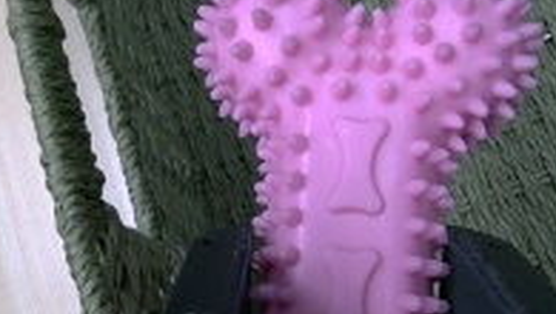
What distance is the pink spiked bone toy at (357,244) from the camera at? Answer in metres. 0.079 metres
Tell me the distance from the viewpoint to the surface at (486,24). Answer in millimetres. 86 millimetres
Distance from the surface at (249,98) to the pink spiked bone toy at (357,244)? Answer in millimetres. 25 millimetres
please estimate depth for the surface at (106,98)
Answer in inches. 7.7 inches
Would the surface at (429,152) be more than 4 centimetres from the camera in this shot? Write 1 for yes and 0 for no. 1
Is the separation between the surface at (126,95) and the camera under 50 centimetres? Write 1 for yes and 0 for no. 1
